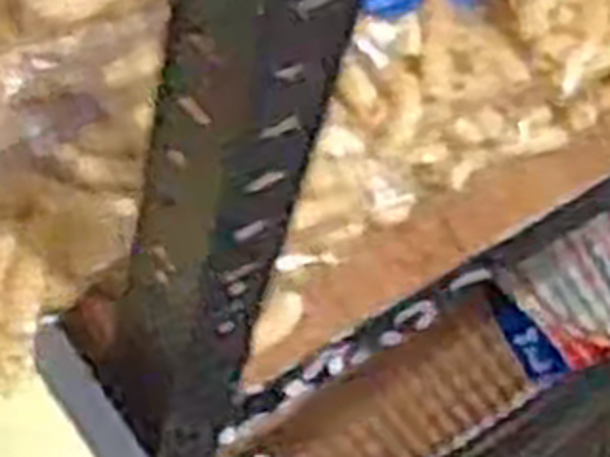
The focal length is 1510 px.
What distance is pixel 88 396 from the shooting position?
0.602 m

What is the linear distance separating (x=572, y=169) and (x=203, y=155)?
311 millimetres

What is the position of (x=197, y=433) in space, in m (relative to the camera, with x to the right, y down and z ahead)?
(-0.044, 0.084, 0.627)

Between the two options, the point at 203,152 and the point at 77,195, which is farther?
the point at 77,195

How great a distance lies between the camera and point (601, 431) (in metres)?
1.025

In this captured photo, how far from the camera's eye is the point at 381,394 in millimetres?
1018

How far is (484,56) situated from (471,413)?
0.430m

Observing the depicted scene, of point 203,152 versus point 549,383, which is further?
point 549,383

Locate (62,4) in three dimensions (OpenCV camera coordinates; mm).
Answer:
(-96, -89, 596)

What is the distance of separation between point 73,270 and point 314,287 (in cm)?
10.8

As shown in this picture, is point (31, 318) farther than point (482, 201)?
No

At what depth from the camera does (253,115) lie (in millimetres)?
441

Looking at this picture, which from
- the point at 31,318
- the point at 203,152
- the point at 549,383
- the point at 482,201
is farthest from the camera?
the point at 549,383

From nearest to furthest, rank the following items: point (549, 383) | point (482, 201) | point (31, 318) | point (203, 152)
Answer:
point (203, 152), point (31, 318), point (482, 201), point (549, 383)

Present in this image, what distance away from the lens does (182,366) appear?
0.626 metres

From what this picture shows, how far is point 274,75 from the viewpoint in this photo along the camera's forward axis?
43.7 centimetres

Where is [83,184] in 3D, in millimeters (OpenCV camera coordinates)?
(-90, -18, 615)

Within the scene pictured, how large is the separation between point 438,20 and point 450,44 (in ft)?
0.038

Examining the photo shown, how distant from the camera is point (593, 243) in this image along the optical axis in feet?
3.606

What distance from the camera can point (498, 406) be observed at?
103.2 centimetres

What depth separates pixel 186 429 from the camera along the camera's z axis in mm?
624
